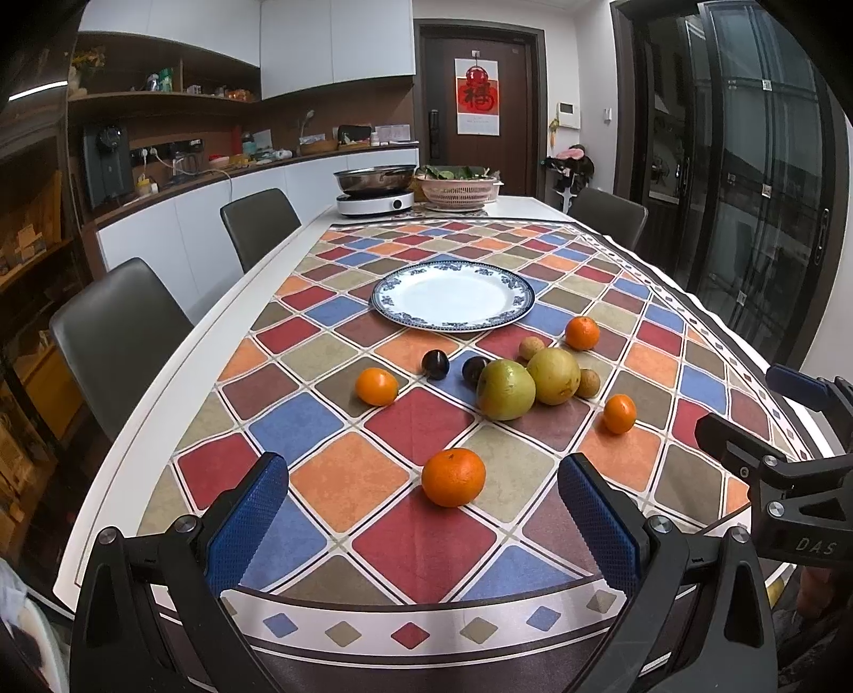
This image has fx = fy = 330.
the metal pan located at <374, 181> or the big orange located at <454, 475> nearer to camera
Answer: the big orange
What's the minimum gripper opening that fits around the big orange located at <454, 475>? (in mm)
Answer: 40 mm
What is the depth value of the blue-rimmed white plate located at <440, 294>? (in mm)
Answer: 446 mm
